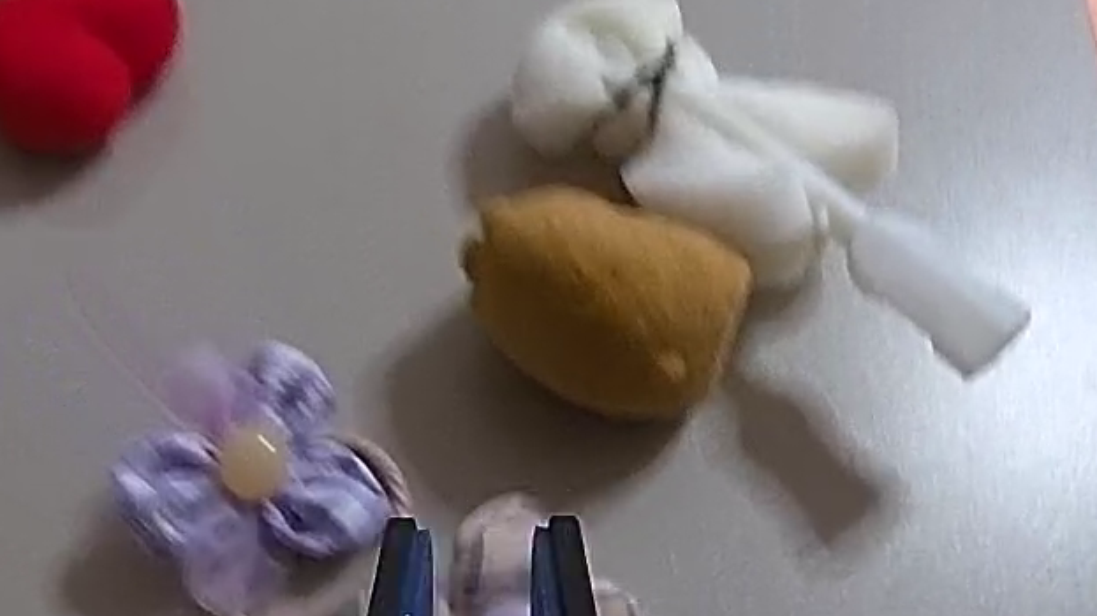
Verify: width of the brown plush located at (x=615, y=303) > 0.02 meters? Yes
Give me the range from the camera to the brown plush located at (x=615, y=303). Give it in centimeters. 16.1 centimeters
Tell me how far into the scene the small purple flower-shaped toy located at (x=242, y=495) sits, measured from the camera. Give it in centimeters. 15.7 centimeters
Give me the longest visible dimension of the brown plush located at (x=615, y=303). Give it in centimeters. 4.4 centimeters
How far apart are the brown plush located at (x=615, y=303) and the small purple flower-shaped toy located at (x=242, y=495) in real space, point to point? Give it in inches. 2.4 inches
